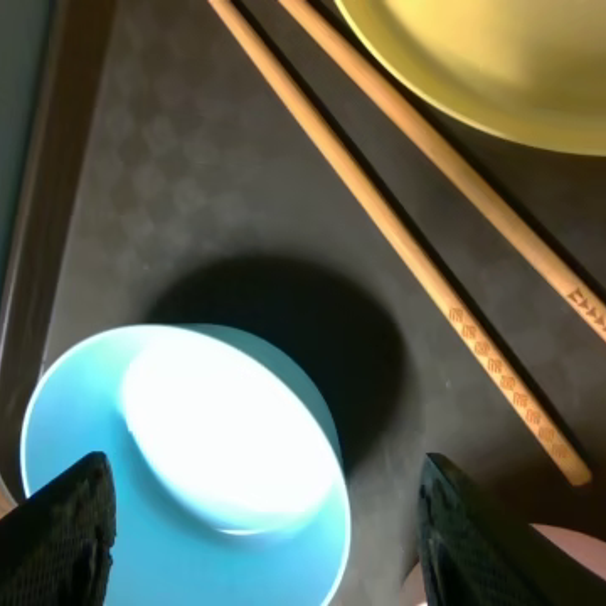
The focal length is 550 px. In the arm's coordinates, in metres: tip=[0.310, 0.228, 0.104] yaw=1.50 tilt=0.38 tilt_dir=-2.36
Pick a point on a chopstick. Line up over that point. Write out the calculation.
Chopstick: at (520, 398)
Going straight down, the gripper lands at: (348, 343)
Gap right in the image ≈ 0.059 m
Gap up in the image ≈ -0.013 m
Image right, in the arm's axes = (cos(yaw), sin(yaw)) = (cos(1.50), sin(1.50)) = (0.071, 0.997)
Image up, in the arm's axes = (-sin(yaw), cos(yaw)) = (-0.997, 0.071)
Move = gap right × image right + gap up × image up = 0.059 × (0.071, 0.997) + (-0.013) × (-0.997, 0.071) = (0.017, 0.058) m
New position = tip + move = (0.310, 0.228) + (0.017, 0.058) = (0.327, 0.286) m
Length of the move = √(0.017² + 0.058²) = 0.060 m
Lined up before the move (within 0.02 m)? 0.060 ≥ 0.02, so no
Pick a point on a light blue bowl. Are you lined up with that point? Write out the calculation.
Light blue bowl: at (187, 564)
Going straight down, the gripper lands at: (348, 343)
Gap right in the image ≈ -0.059 m
Gap up in the image ≈ -0.093 m
Image right, in the arm's axes = (cos(yaw), sin(yaw)) = (cos(1.50), sin(1.50)) = (0.071, 0.997)
Image up, in the arm's axes = (-sin(yaw), cos(yaw)) = (-0.997, 0.071)
Move = gap right × image right + gap up × image up = -0.059 × (0.071, 0.997) + (-0.093) × (-0.997, 0.071) = (0.089, -0.065) m
New position = tip + move = (0.310, 0.228) + (0.089, -0.065) = (0.399, 0.163) m
Length of the move = √(0.089² + (-0.065)²) = 0.110 m
Lined up (within 0.02 m)? 0.110 ≥ 0.02, so no
